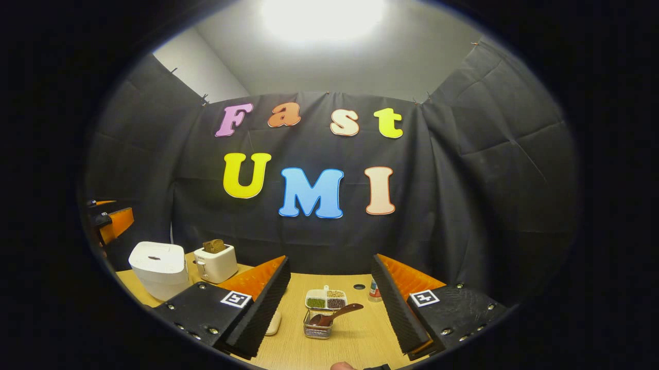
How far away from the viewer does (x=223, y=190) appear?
895 mm

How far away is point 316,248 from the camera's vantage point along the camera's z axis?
2.813 ft

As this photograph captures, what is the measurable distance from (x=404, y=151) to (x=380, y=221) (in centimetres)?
52.7

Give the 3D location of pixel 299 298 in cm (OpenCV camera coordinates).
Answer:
(-12.3, 49.6, 51.0)

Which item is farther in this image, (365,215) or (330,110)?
(330,110)

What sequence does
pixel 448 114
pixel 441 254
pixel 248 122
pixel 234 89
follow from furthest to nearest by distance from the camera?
pixel 234 89
pixel 248 122
pixel 448 114
pixel 441 254

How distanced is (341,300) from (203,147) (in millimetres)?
1394

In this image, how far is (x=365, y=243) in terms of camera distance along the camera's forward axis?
86.3cm

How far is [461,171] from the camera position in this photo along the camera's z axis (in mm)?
667

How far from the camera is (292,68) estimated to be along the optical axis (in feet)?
5.821

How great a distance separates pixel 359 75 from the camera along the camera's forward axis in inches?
72.52

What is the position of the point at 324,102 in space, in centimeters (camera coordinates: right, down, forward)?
(-4.6, -71.4, 105.5)

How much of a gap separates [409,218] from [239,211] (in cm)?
100.3

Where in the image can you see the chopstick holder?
(317, 329)

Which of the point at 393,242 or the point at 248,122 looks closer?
the point at 393,242

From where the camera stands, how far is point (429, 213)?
80.3 centimetres

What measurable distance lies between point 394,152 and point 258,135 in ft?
2.929

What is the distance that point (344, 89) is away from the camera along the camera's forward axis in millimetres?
2169
